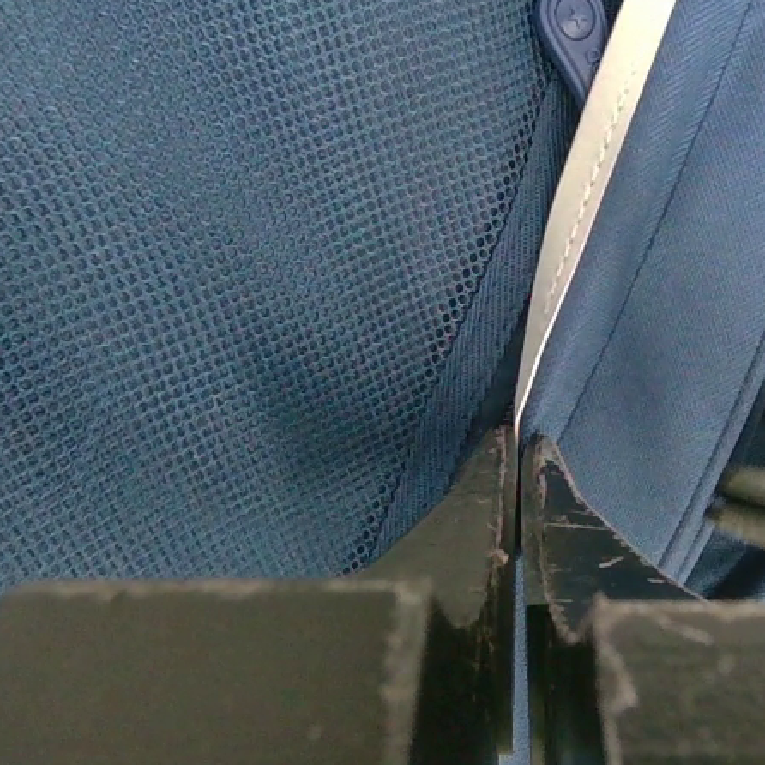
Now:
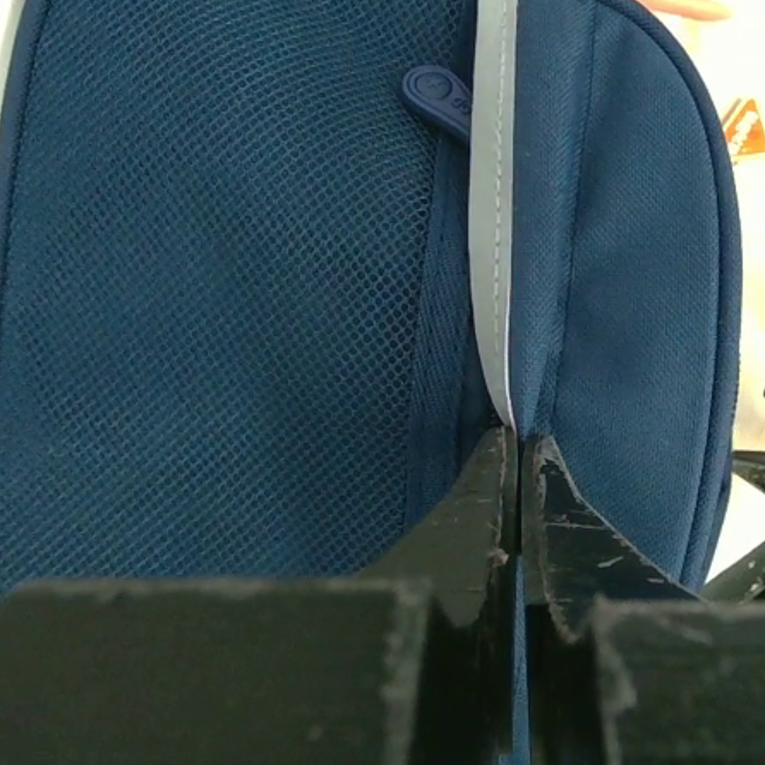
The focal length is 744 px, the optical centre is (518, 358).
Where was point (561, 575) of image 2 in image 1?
on the gripper
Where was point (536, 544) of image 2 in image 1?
on the gripper
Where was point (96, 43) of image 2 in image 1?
out of view
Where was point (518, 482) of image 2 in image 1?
on the gripper
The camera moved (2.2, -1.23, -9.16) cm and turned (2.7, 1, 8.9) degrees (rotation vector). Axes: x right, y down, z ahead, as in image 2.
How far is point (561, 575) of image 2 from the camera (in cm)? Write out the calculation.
In image 1: it moves with the camera, so can't triangulate
Estimated depth: about 7.8 cm
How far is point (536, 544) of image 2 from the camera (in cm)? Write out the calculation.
In image 1: it moves with the camera, so can't triangulate
Estimated depth: about 9.0 cm
